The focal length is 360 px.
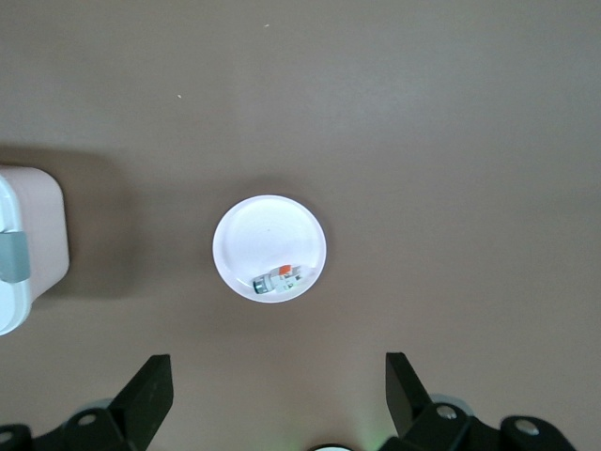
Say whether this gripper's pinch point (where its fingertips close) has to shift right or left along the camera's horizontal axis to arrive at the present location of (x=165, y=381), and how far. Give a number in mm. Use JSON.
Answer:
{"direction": "left", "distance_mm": 44}

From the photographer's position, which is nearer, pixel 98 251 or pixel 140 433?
pixel 140 433

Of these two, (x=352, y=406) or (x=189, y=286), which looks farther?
(x=352, y=406)

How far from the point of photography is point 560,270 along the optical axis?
2.029 feet

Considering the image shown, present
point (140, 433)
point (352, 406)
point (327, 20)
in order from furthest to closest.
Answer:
point (352, 406), point (327, 20), point (140, 433)

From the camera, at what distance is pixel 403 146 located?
1.871 feet

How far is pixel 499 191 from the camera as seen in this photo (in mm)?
586

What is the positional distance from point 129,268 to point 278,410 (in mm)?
382

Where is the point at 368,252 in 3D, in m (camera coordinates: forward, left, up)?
(0.613, -0.111, -0.043)

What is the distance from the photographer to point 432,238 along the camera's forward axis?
60.6 centimetres

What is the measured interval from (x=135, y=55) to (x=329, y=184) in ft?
1.153

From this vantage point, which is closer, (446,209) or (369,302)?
(446,209)

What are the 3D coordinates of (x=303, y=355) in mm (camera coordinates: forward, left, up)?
(661, -2, -234)

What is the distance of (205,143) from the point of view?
1.875 feet

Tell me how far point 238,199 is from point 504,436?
53.1cm

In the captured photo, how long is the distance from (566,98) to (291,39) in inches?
16.87

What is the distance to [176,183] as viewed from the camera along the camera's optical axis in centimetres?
58.7

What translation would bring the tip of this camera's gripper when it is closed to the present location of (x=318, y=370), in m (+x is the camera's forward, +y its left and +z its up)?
(0.505, -0.041, -0.205)

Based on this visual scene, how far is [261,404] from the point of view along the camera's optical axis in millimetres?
687

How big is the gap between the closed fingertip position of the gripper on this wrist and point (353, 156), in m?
0.455

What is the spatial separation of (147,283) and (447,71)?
23.41 inches

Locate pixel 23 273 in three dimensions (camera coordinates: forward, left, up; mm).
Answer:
(462, 358, -60)

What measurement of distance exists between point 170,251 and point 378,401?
1.554ft

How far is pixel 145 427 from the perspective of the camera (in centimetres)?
12.5

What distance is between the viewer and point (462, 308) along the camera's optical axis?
0.637 m

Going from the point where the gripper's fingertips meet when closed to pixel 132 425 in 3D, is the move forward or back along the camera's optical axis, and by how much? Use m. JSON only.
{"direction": "back", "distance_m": 0.048}

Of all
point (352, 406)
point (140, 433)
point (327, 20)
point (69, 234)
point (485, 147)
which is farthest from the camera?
point (352, 406)
